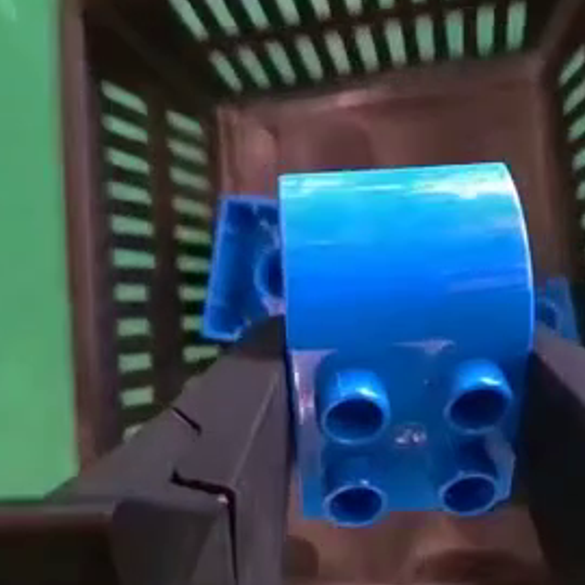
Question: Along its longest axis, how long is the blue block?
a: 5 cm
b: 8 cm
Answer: a

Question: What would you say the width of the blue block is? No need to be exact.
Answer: 3 cm

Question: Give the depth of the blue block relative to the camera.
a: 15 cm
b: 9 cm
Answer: b

